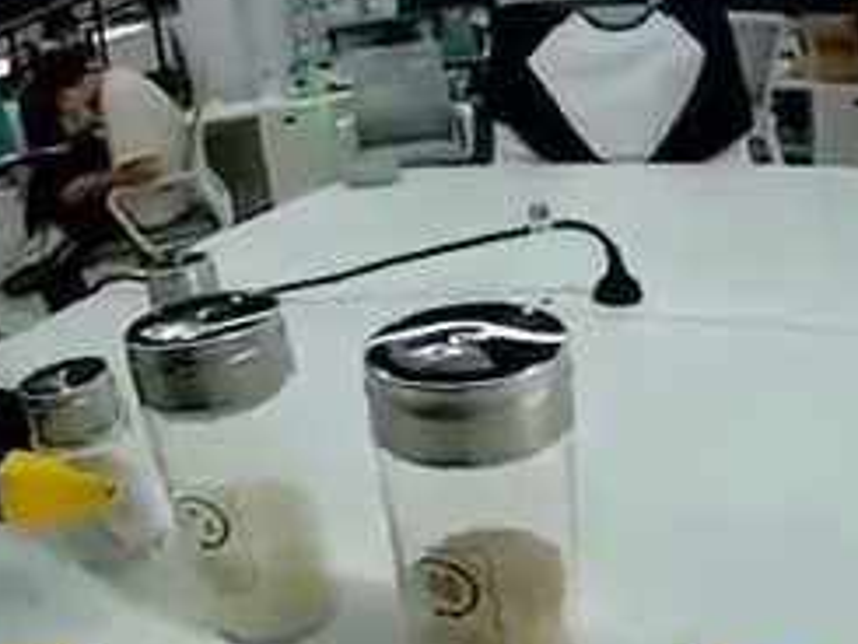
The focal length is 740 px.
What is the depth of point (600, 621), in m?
0.241
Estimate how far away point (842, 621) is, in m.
0.211
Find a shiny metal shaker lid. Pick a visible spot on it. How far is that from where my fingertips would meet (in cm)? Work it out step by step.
Where the fingertips would meet: at (445, 636), depth: about 12.8 cm
Shiny metal shaker lid: at (467, 379), depth: about 16.6 cm
Forward = object depth - fingertip depth = 16.6 - 12.8 = 3.8 cm
Right of the fingertips: about 0.7 cm
Down from the fingertips: about -4.5 cm
Distance = sqrt(forward^2 + right^2 + down^2) = sqrt(3.8^2 + 0.7^2 + (-4.5)^2) = 5.9 cm
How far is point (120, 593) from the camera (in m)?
0.290
